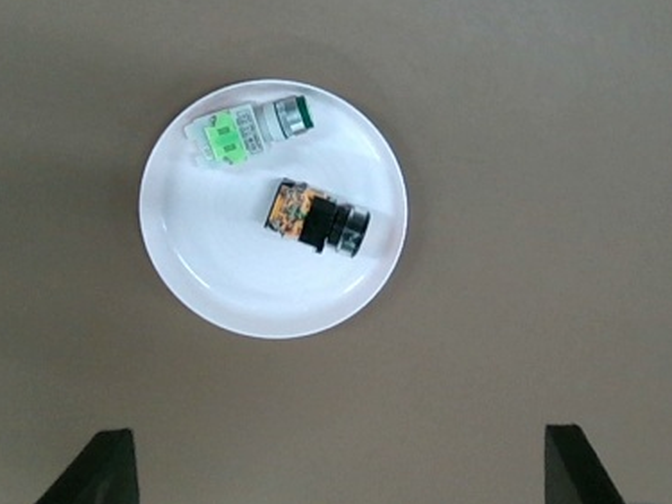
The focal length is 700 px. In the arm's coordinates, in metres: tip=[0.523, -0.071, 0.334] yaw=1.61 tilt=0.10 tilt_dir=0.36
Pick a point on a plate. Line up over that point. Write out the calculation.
Plate: at (260, 284)
Going straight down, the gripper lands at: (350, 174)
Gap right in the image ≈ -0.068 m
Gap up in the image ≈ -0.080 m
Image right, in the arm's axes = (cos(yaw), sin(yaw)) = (cos(1.61), sin(1.61)) = (-0.039, 0.999)
Image up, in the arm's axes = (-sin(yaw), cos(yaw)) = (-0.999, -0.039)
Move = gap right × image right + gap up × image up = -0.068 × (-0.039, 0.999) + (-0.080) × (-0.999, -0.039) = (0.083, -0.065) m
Target = tip + move = (0.523, -0.071) + (0.083, -0.065) = (0.606, -0.136) m
Length of the move = √(0.083² + (-0.065)²) = 0.105 m
Lined up before moving (within 0.02 m)? 0.105 ≥ 0.02, so no
